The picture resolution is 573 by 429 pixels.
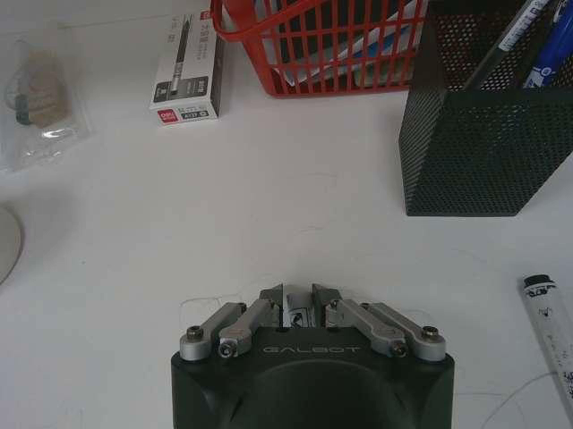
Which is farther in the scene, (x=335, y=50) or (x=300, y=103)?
(x=300, y=103)

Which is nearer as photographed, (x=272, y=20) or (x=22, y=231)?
(x=272, y=20)

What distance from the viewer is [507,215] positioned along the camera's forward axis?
9.16 inches

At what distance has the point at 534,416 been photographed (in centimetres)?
18.0

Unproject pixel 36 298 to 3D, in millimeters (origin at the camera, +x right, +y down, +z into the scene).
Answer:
(-181, 60, 253)

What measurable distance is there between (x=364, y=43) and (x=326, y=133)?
0.237ft

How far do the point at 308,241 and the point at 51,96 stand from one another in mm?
303

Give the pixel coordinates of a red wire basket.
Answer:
(313,45)

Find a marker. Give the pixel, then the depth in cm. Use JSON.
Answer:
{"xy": [555, 326], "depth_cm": 18.6}

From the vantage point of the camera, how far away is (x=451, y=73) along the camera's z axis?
0.220 metres

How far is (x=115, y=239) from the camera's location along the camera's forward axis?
27.0 centimetres

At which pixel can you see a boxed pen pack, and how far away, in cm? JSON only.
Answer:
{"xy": [188, 71], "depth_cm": 31.9}

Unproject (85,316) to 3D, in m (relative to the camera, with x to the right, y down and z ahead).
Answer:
(-0.137, 0.069, 0.241)

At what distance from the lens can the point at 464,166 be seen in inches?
7.61

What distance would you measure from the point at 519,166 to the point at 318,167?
0.437 feet

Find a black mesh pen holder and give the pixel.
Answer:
(483, 125)

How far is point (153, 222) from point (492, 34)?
25.4 cm

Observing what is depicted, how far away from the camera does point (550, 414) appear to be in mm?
180

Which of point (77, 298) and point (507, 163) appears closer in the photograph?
point (507, 163)

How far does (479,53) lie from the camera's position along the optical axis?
0.673ft

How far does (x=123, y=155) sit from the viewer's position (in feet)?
1.021
